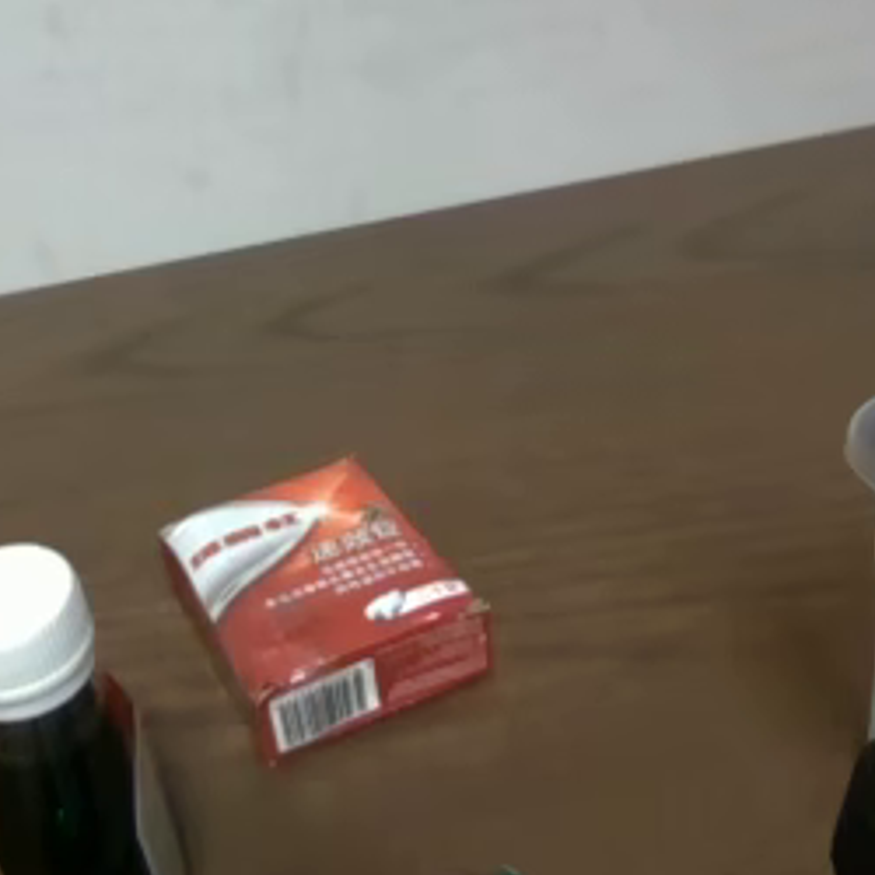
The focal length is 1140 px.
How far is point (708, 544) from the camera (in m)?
0.36
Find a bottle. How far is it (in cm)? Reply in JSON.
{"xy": [78, 820], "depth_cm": 23.1}
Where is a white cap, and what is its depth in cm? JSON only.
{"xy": [8, 614], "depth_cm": 22.0}
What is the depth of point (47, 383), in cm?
52.5
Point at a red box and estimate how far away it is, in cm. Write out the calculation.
Pixel: (320, 593)
Endpoints: (219, 646), (434, 553)
Span in pixels = sqrt((434 - 219)^2 + (646 - 553)^2) = 234 px
Actual span ≈ 6.7 cm
Distance = focal length * actual span / span in pixels = 1140 * 6.7 / 234 = 32.6 cm
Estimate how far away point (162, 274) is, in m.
0.61
